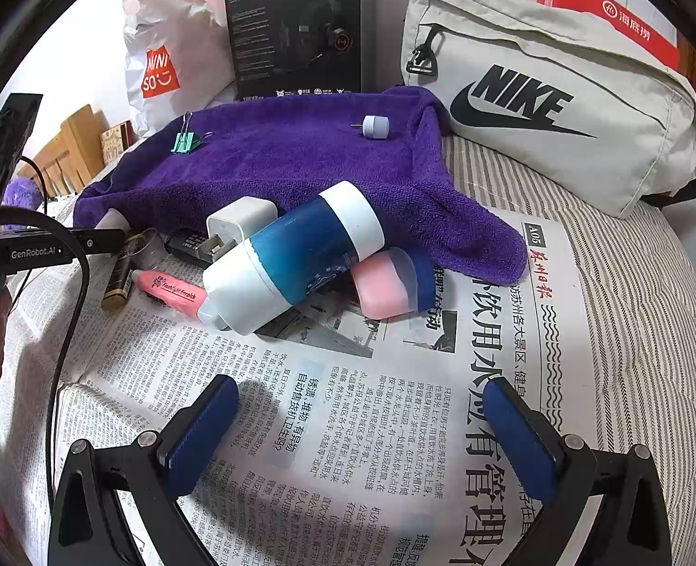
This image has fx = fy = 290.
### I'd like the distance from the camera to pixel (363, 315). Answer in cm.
13.4 cm

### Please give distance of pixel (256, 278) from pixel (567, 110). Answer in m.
0.276 m

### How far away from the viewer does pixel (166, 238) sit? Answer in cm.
18.1 cm

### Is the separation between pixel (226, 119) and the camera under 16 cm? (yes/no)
No

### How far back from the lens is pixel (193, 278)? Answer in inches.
6.1 in

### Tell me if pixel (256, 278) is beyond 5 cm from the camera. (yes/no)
Yes

